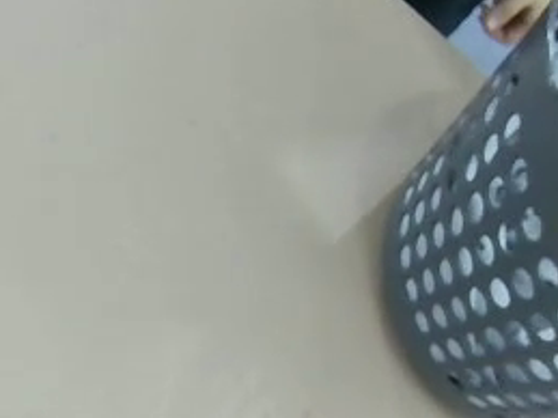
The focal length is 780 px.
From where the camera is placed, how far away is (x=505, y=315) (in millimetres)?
368

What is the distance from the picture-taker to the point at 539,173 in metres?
0.328

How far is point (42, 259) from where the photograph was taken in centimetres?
42.0

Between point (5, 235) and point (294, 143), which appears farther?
point (294, 143)

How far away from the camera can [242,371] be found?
44.4 cm

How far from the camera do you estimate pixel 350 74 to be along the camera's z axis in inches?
21.29

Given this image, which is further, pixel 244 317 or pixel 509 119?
pixel 244 317

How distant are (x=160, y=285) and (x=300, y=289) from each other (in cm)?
8.7

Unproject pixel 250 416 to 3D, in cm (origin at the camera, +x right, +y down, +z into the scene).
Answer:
(-1.4, 11.9, 43.8)

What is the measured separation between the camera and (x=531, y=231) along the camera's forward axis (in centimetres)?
33.7

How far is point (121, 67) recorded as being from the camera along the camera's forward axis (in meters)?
0.476

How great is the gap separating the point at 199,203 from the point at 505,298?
0.193m

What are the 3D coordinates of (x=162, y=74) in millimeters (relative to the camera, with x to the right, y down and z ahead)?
(-72, -85, 486)

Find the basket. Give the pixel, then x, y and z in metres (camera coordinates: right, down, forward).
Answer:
[494, 257], at (0.104, 0.022, 0.365)

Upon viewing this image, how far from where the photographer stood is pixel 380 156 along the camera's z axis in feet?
1.733

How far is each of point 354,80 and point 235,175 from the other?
0.394 ft

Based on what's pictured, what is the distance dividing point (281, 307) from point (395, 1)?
0.856 ft

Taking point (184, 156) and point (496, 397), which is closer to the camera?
point (496, 397)
